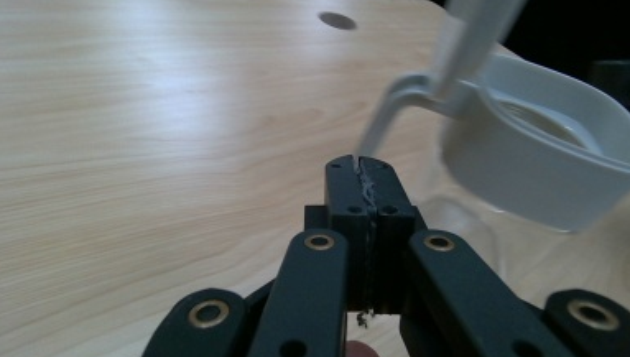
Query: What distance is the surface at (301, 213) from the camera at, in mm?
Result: 210 mm
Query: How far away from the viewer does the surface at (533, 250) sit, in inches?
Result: 9 in
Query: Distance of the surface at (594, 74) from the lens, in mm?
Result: 198 mm
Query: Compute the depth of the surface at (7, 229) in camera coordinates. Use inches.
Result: 6 in
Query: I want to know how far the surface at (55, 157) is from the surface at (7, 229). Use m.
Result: 0.05 m
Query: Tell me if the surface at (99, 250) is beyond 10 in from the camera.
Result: No
